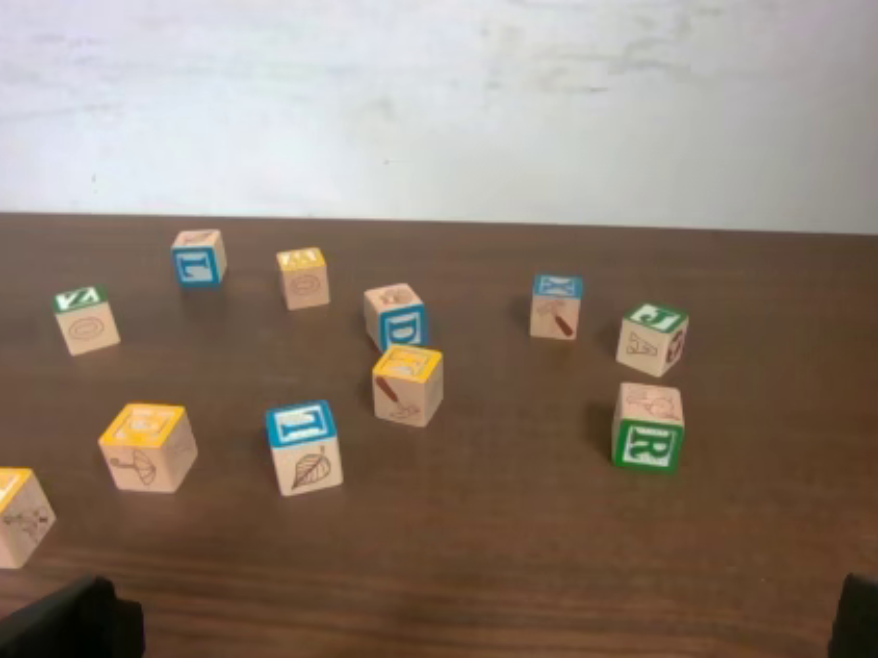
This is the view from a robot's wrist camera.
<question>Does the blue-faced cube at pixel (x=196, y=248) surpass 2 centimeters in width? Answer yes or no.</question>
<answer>Yes.</answer>
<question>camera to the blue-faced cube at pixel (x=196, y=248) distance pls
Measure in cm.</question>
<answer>That's 48.9 centimeters.</answer>
